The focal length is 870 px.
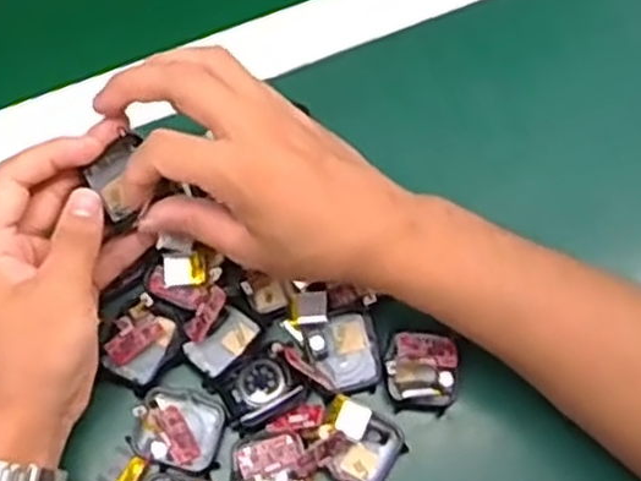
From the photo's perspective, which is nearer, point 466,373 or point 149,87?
point 149,87

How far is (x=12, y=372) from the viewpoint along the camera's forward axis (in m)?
0.375

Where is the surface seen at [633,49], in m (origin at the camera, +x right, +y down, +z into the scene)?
(0.196, -0.120, 0.553)

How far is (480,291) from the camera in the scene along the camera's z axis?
40.1cm

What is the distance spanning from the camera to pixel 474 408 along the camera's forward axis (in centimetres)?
45.7

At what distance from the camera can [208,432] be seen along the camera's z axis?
0.438 meters

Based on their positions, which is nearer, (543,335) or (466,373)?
(543,335)

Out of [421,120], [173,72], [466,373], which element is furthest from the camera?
[421,120]

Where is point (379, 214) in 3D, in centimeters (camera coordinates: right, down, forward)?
(2.7, -1.2, 40.3)

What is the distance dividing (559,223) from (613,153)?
2.18 inches

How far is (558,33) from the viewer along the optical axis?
559mm

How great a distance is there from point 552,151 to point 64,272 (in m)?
0.311

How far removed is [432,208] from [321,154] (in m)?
0.060

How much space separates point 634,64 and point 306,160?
26.9 centimetres

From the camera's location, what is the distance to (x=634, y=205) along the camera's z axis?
0.532 meters

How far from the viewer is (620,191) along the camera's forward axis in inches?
21.04

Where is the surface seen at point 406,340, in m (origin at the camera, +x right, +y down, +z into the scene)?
(0.045, 0.052, 0.453)

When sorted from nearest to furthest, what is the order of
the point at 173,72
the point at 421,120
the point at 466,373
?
the point at 173,72 < the point at 466,373 < the point at 421,120

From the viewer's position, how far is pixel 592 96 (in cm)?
54.9

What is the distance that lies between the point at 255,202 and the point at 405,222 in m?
0.073

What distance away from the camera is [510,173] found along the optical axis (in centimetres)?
53.9

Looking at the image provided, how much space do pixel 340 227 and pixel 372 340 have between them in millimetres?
88

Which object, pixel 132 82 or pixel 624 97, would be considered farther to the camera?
pixel 624 97
